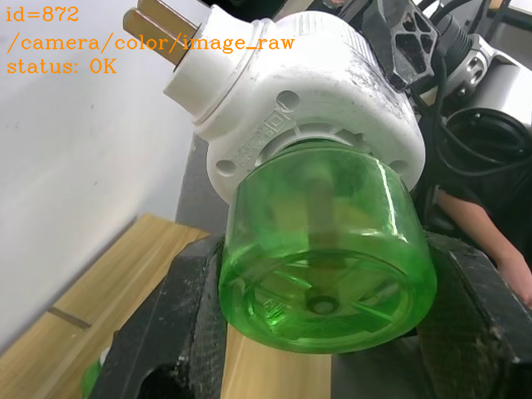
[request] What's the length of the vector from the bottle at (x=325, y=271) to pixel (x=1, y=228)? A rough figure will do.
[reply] about 325 mm
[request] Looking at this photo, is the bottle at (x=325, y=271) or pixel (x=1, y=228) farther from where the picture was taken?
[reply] pixel (x=1, y=228)
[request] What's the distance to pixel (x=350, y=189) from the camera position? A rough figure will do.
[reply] about 77 mm
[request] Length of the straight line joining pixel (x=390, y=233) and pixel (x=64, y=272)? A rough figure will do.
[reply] about 433 mm
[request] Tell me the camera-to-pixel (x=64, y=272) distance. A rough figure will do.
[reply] about 427 mm
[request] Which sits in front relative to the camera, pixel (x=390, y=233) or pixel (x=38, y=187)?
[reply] pixel (x=390, y=233)
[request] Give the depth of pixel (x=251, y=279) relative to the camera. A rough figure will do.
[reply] about 75 mm
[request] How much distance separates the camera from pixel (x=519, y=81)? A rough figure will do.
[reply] about 275 mm
